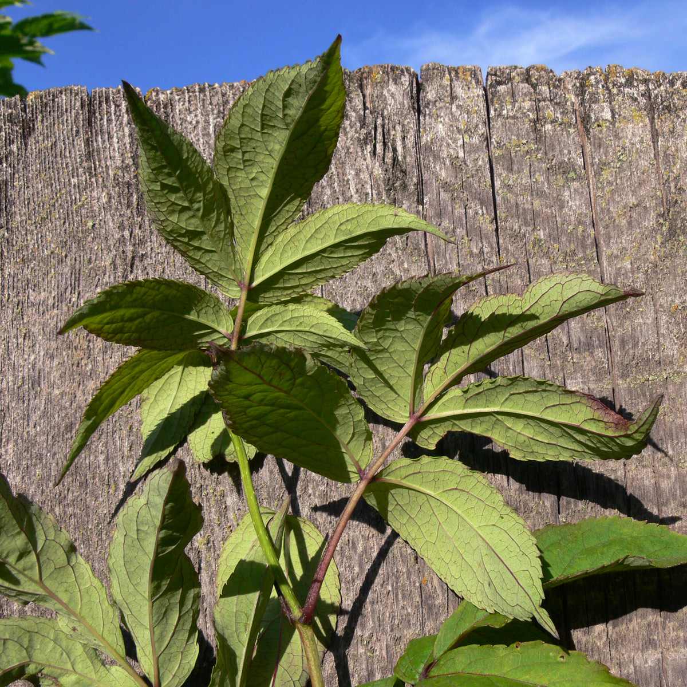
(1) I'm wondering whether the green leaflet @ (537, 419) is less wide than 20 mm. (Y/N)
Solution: N.
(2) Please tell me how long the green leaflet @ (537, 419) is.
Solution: About 85 mm.
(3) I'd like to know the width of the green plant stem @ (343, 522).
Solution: About 3 mm.
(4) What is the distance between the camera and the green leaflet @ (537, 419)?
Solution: About 304 mm.
